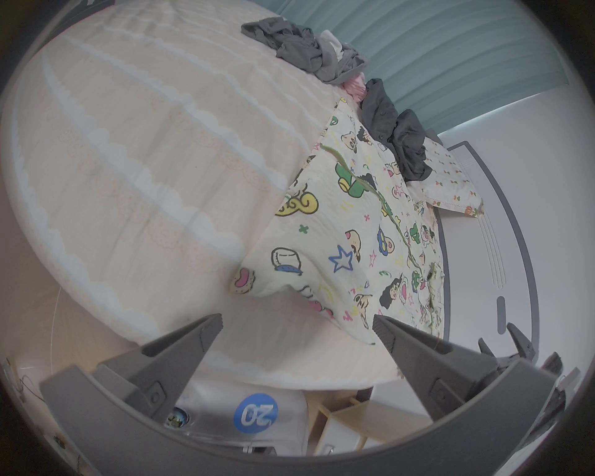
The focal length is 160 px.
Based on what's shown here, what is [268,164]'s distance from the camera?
0.14 m

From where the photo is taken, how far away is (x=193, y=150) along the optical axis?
4.05 inches

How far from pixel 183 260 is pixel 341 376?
7.76 inches

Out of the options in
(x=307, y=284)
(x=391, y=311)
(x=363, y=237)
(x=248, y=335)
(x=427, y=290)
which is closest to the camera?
(x=248, y=335)

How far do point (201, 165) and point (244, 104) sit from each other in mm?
101

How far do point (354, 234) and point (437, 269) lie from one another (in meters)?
0.40

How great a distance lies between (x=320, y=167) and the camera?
15.6 cm

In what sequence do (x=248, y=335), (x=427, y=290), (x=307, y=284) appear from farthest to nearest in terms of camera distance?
(x=427, y=290)
(x=307, y=284)
(x=248, y=335)

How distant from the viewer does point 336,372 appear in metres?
0.14

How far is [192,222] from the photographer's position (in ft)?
0.32

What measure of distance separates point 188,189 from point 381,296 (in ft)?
0.81

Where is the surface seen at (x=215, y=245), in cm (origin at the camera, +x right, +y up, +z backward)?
(-5.6, -0.5, -10.4)

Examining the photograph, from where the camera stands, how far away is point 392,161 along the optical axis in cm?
33.1

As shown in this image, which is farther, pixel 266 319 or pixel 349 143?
pixel 349 143

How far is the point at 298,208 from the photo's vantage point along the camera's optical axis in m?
0.13

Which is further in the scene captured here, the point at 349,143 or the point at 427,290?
the point at 427,290

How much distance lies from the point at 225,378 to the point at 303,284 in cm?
10.1

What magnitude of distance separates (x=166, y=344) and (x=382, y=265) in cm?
23.7

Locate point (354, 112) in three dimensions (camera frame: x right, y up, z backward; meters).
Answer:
(0.161, 0.350, -0.361)

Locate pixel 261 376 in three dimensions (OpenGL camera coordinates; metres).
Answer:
(-0.029, -0.113, -0.104)

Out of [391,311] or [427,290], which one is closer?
[391,311]

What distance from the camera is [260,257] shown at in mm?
121

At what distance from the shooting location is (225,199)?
114 mm
